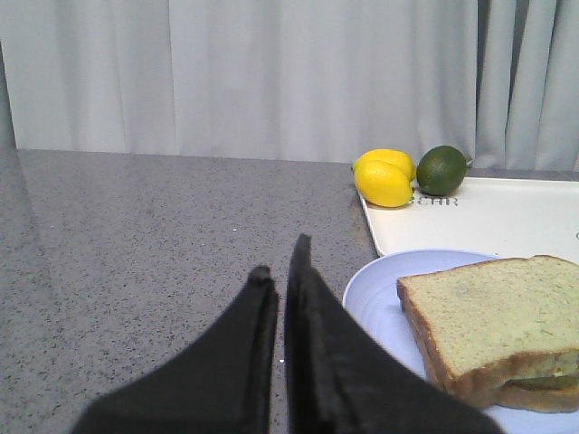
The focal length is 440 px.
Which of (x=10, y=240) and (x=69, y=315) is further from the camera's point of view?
(x=10, y=240)

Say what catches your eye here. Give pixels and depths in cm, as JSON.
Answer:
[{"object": "plate", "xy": [381, 290], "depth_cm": 41.4}]

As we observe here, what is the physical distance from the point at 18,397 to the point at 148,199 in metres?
0.341

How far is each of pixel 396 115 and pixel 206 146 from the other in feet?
1.097

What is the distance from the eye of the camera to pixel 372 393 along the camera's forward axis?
5.9cm

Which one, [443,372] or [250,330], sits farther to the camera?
[443,372]

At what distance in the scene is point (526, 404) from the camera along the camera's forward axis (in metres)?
0.304

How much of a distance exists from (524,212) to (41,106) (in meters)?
0.786

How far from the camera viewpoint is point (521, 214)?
0.608 metres

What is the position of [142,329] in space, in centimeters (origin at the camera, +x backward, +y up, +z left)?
(-37.1, -11.0, 12.3)

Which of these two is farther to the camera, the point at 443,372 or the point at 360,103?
the point at 360,103

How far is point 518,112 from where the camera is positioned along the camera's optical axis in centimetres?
74.5

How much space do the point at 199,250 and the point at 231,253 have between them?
3.7 cm

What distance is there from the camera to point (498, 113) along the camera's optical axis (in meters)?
0.744

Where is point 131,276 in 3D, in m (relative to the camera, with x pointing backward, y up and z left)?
(-0.444, -0.079, 0.158)

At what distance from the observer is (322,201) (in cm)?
62.9

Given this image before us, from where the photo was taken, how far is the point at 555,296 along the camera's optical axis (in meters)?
0.330

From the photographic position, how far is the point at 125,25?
27.88 inches
